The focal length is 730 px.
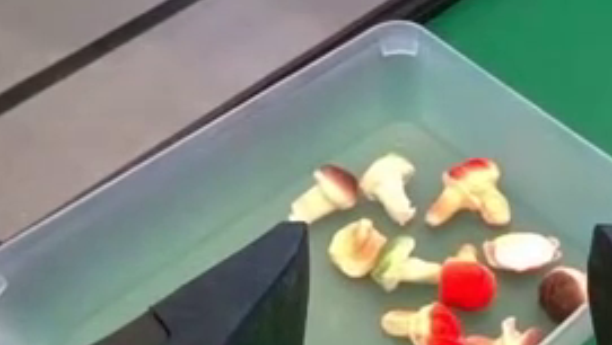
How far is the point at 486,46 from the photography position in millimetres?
468

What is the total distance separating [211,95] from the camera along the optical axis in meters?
1.692

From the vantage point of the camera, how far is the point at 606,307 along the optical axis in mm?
93

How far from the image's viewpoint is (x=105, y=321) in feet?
1.197

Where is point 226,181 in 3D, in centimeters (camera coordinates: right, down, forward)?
(-4.0, 0.4, 38.2)

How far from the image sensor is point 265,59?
1.750 metres

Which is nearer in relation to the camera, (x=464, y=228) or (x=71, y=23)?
(x=464, y=228)

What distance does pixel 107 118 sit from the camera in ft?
5.558

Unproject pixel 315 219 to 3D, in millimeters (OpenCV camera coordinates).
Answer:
(6, 25, 391)

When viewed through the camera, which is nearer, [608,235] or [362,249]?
[608,235]

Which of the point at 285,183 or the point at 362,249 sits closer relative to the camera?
the point at 362,249

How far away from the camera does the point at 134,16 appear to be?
1.922 metres

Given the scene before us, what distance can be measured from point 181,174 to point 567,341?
19.3 centimetres

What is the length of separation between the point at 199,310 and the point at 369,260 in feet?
0.949

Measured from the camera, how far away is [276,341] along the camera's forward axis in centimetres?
9.1

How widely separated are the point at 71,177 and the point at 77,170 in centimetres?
2.1

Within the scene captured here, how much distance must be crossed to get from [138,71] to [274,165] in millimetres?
1461
